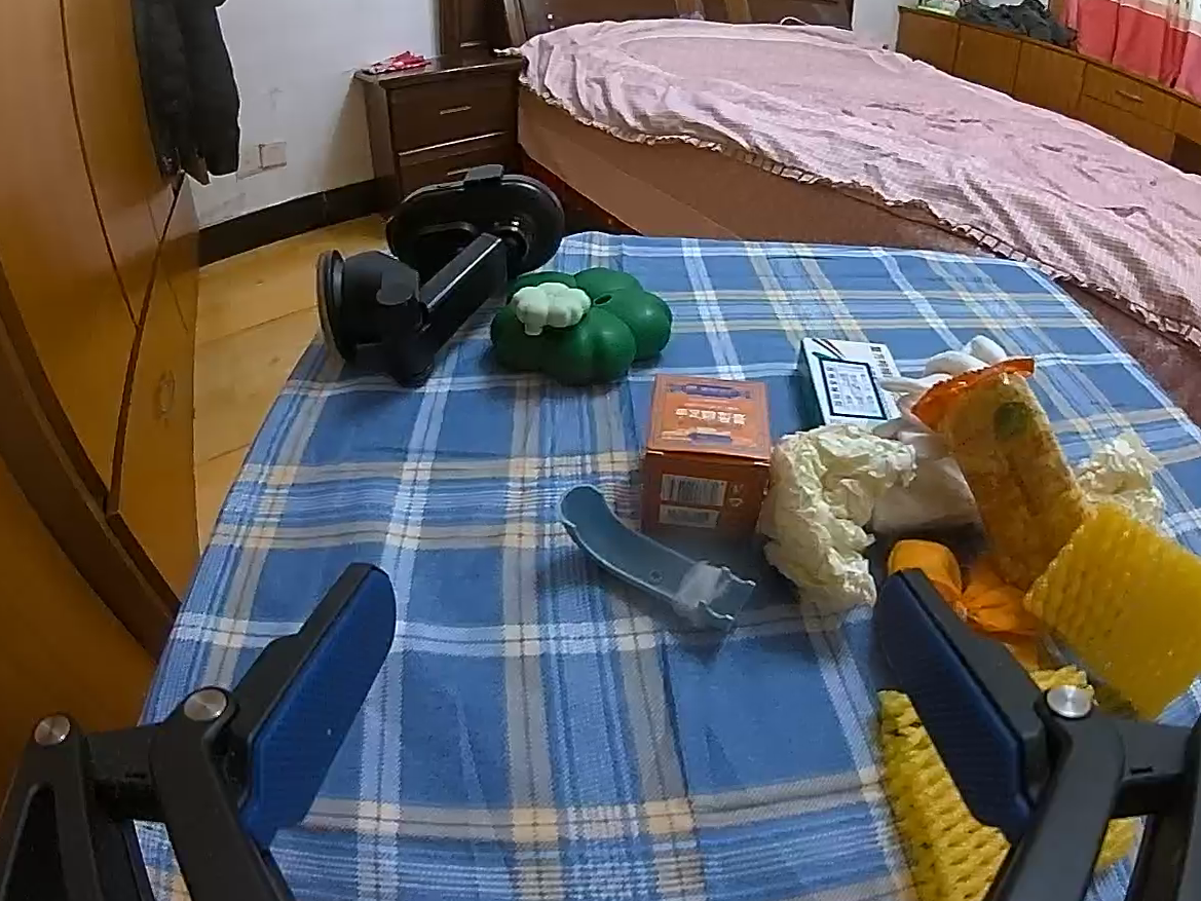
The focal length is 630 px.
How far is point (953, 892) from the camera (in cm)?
11.7
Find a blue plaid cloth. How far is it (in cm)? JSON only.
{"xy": [583, 808], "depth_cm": 15.4}
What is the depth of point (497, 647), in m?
0.198
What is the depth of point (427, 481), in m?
0.258
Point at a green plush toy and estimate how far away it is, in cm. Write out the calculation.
Location: (588, 325)
Endpoints: (492, 332), (671, 320)
Size in pixels = sqrt((671 - 492)^2 + (332 - 320)^2) = 179 px
True size ≈ 9.4 cm
Distance = focal length * true size / size in pixels = 630 * 9.4 / 179 = 33.1 cm
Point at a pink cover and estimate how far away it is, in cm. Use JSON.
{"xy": [1056, 209], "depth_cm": 76.1}
